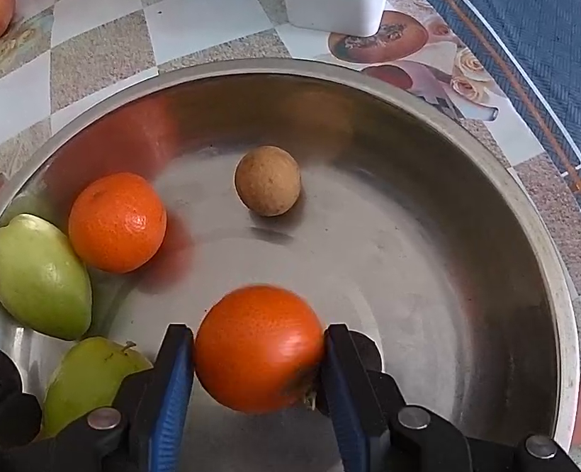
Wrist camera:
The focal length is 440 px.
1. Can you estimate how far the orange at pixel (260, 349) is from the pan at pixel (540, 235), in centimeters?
9.6 centimeters
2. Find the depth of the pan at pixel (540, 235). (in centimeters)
12.5 centimeters
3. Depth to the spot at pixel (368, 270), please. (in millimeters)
162 millimeters
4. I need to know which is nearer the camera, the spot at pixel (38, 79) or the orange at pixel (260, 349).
The orange at pixel (260, 349)
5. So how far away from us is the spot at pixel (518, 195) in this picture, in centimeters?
13.1 centimeters
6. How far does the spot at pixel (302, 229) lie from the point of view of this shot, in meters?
0.171 meters
